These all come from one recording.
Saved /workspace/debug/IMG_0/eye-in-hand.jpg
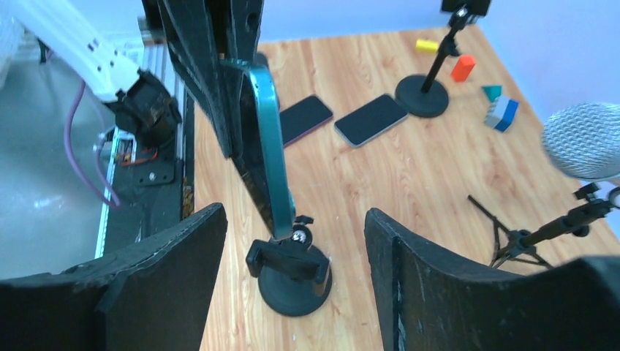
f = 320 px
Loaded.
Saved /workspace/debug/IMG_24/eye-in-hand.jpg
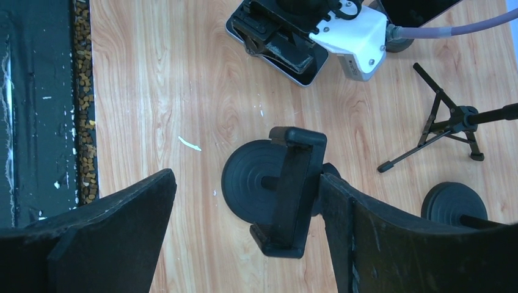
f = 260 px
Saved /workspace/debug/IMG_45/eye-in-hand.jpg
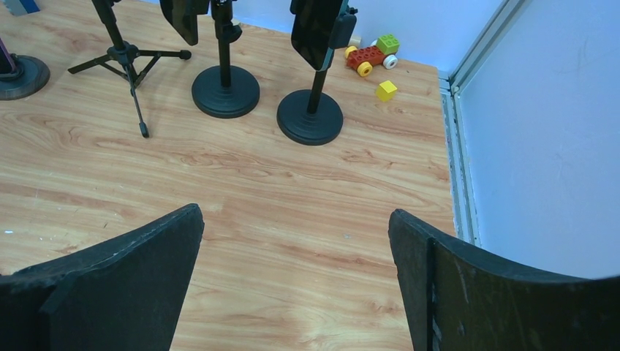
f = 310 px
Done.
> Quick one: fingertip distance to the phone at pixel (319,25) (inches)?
10.3 in
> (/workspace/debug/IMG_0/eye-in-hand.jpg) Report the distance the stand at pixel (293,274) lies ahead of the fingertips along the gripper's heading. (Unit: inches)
1.3 in
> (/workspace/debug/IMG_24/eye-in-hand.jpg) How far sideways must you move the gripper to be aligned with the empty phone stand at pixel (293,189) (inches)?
right 1.1 in
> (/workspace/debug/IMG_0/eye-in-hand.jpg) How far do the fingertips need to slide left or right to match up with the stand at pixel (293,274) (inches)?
left 0.3 in
